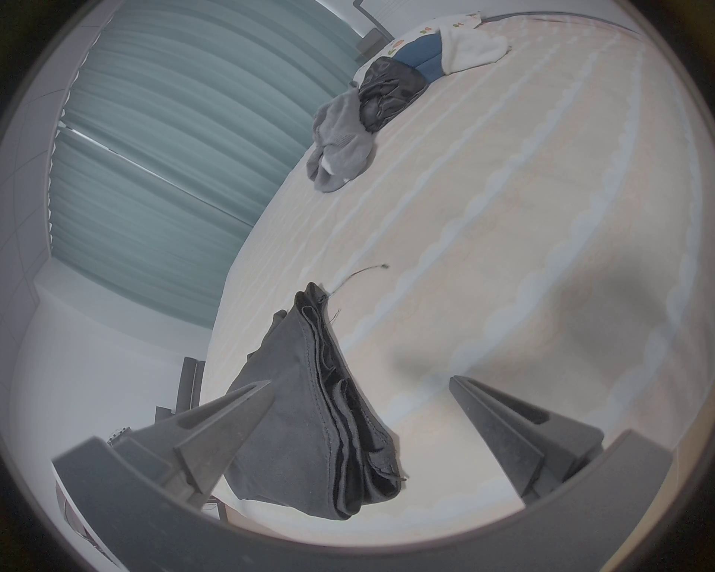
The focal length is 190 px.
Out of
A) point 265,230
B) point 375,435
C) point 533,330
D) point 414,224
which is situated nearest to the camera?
point 533,330

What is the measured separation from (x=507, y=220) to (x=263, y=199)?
5.486ft

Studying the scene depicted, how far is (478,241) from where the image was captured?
123 mm

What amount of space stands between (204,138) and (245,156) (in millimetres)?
350

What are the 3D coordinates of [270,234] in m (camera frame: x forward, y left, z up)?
(0.635, 0.308, 0.186)

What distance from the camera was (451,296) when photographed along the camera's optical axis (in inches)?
4.94

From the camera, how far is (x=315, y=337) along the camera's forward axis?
0.19m

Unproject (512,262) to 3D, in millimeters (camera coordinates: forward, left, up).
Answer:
(101, -98, 15)

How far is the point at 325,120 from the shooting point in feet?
0.98

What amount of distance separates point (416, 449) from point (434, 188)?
21.8 centimetres

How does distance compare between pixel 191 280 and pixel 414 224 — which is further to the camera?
pixel 191 280

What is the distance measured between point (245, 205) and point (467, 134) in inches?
65.43

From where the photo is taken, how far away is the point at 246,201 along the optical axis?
1348mm

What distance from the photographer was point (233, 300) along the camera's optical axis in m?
0.72

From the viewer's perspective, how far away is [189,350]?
1.77 m

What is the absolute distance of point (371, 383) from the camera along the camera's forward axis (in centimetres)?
14.4

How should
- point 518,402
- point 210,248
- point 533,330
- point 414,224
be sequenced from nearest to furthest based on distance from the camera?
point 518,402
point 533,330
point 414,224
point 210,248

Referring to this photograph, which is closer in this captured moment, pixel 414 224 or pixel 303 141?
pixel 414 224

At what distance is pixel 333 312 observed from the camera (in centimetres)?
21.1

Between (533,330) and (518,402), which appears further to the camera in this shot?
(533,330)

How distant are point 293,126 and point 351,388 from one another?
1.60 m

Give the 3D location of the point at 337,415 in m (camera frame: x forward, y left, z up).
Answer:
(0.133, 0.015, -0.099)

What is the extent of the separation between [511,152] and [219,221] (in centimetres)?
185.2
